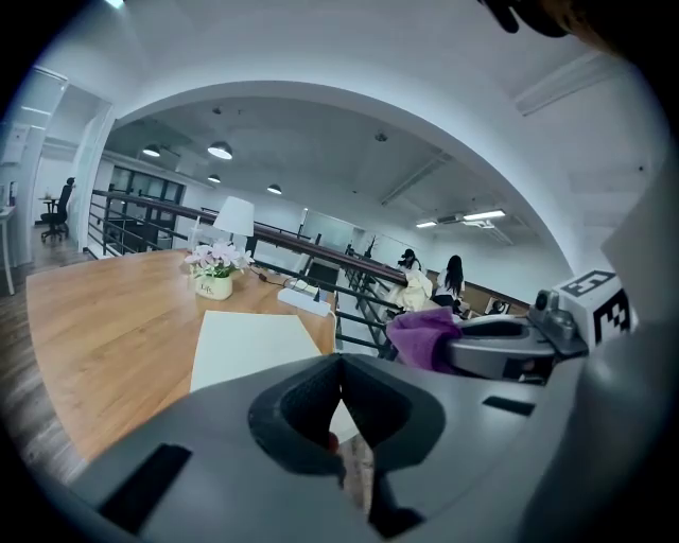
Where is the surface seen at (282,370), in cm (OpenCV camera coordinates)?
(-3.1, 5.4, 7.9)

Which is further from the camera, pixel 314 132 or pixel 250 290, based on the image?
pixel 314 132

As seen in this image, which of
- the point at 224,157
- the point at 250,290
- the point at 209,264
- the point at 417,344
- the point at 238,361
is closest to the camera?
the point at 417,344

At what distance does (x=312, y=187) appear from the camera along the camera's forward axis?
5161mm

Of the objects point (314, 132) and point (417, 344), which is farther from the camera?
point (314, 132)

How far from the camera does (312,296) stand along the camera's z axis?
2.464ft

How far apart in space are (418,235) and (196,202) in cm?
894.5

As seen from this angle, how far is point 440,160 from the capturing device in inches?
94.36

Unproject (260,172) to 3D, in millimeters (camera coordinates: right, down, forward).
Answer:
(-2749, -3609, 4801)

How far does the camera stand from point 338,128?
2.54m

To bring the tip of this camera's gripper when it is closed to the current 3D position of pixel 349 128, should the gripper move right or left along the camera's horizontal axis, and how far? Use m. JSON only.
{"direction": "right", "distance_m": 0.219}

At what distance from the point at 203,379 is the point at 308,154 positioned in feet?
16.08

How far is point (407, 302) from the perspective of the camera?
1.04 metres

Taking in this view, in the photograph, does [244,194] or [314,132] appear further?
[244,194]

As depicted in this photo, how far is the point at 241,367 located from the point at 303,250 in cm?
86.9

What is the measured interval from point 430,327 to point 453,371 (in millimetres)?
52

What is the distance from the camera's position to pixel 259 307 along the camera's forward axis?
0.53 metres

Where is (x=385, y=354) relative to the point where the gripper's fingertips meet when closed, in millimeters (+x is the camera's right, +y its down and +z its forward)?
(401, 645, 1146)

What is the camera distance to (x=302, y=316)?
57.4 centimetres

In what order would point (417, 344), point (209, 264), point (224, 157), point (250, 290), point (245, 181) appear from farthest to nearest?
point (245, 181) → point (224, 157) → point (250, 290) → point (209, 264) → point (417, 344)

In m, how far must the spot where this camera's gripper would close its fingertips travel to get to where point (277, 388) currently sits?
0.06

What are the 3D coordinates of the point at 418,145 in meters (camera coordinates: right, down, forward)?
(1.521, -2.419, 2.353)

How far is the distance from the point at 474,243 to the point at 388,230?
3041 millimetres

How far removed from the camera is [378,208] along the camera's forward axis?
5.50 m

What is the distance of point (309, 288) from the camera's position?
0.83 metres

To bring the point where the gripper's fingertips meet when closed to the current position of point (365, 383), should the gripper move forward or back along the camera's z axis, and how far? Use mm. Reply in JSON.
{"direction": "back", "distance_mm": 32}

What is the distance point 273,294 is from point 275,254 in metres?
5.01
